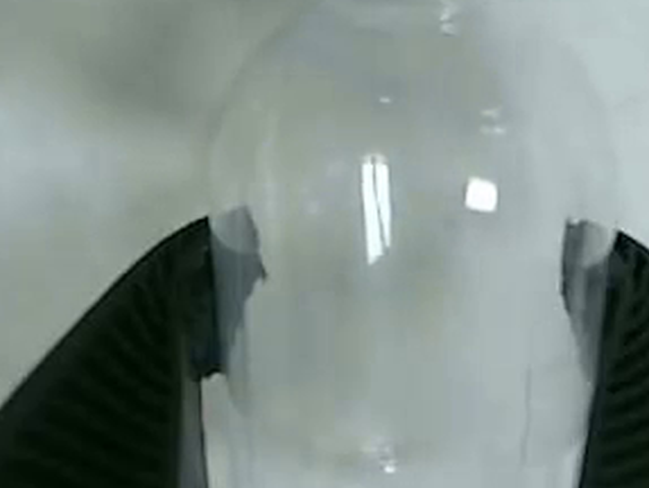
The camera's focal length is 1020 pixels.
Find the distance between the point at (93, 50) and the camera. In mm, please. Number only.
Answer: 136
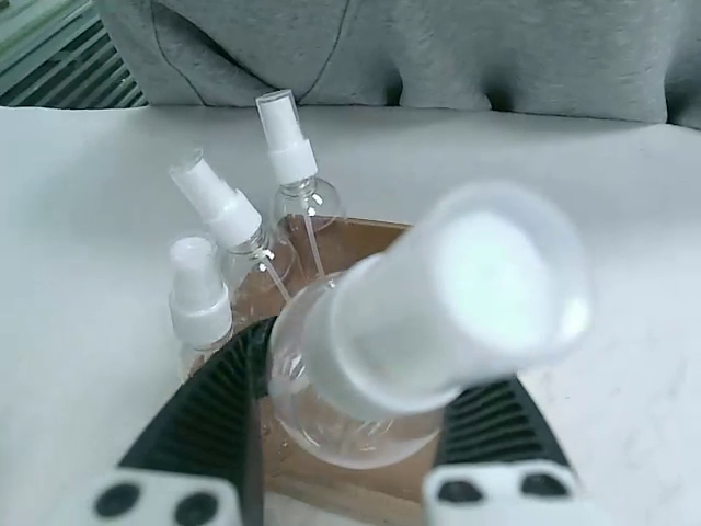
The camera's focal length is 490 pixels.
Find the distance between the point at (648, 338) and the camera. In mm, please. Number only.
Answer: 296
